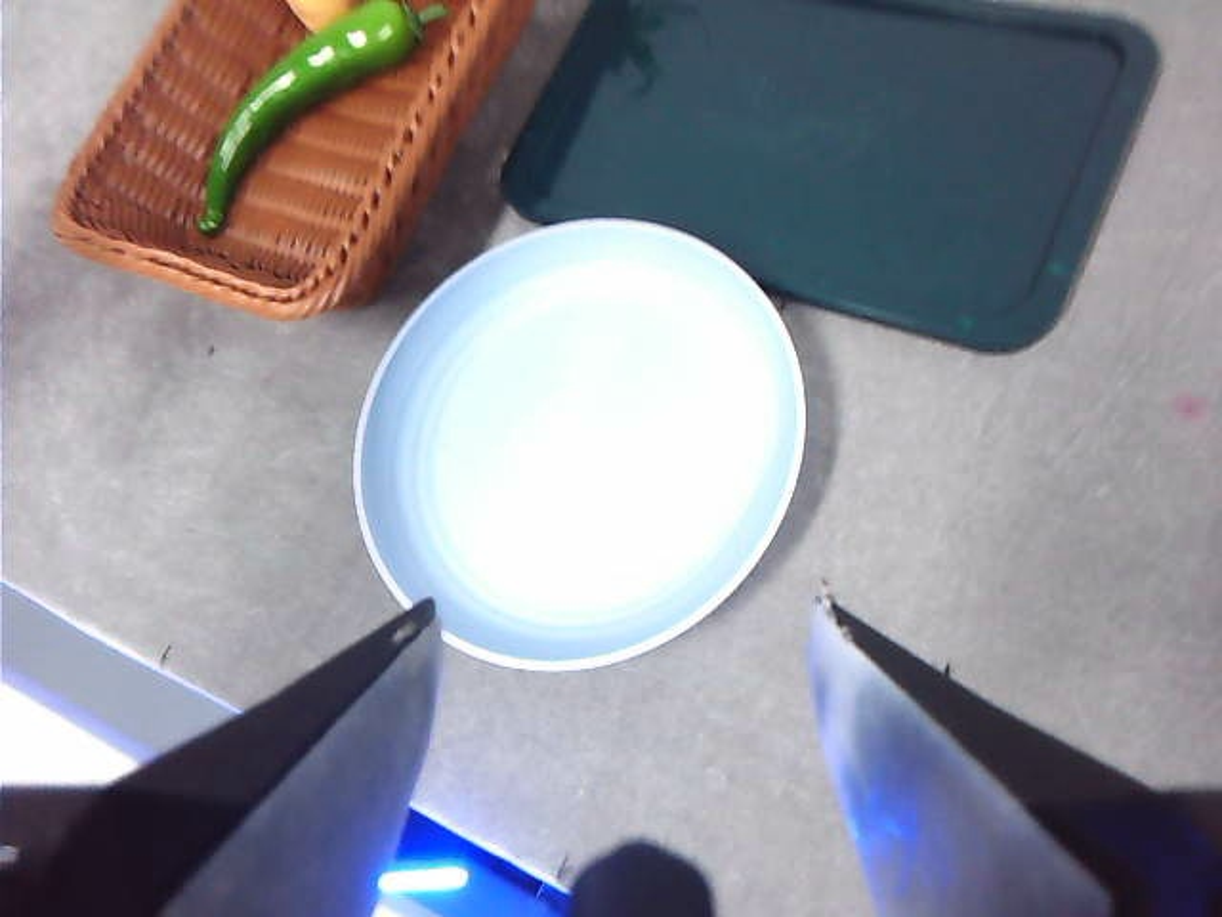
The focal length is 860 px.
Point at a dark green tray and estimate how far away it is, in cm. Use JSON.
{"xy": [905, 163], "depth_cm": 37.8}
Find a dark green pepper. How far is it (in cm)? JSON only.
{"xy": [371, 39], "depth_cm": 45.4}
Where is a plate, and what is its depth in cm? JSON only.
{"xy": [583, 428], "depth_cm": 38.6}
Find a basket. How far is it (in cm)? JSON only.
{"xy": [325, 211], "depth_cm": 45.7}
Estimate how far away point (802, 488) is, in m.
0.35
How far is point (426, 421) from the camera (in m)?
0.41
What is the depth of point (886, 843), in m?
0.10
